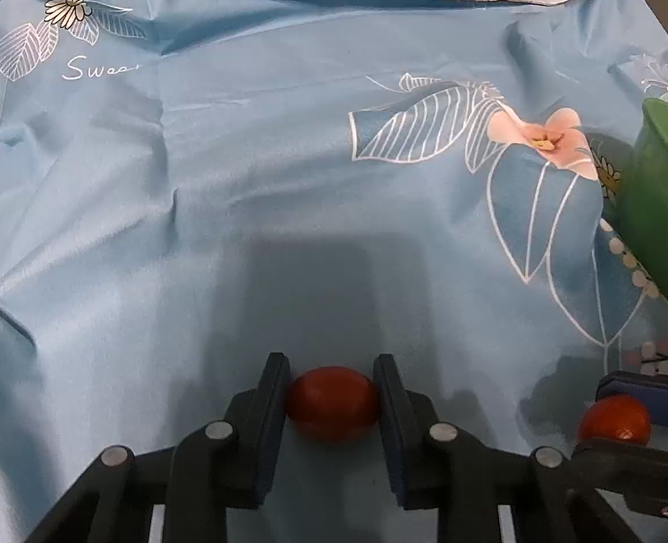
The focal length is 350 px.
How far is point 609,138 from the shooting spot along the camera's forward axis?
0.770ft

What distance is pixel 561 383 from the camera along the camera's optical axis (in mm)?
122

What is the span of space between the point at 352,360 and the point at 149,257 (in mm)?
94

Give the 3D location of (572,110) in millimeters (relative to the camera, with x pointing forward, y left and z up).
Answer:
(192, -171, 117)

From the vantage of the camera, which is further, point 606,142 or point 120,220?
point 606,142

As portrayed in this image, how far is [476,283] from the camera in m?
0.148

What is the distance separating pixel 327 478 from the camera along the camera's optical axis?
0.105m

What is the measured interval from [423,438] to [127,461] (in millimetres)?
69

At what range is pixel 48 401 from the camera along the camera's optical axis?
0.354ft

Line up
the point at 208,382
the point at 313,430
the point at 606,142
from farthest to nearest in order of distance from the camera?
the point at 606,142
the point at 208,382
the point at 313,430

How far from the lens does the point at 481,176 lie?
0.529 feet

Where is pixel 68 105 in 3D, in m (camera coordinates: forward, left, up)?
(0.223, 0.239, 0.150)

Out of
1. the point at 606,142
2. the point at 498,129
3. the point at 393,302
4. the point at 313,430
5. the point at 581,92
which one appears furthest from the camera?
the point at 581,92

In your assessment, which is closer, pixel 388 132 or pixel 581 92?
pixel 388 132

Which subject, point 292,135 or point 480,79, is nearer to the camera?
point 292,135

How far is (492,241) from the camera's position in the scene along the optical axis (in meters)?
0.157

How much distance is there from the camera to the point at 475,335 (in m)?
0.135

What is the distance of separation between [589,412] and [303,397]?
0.095 meters

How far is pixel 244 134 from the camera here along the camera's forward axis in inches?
6.64

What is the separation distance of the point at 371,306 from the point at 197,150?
0.385 ft

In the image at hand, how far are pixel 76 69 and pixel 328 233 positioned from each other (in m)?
0.340

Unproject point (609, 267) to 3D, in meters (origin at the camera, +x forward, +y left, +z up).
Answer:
(0.126, -0.127, 0.003)

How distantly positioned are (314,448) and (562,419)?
10.1cm
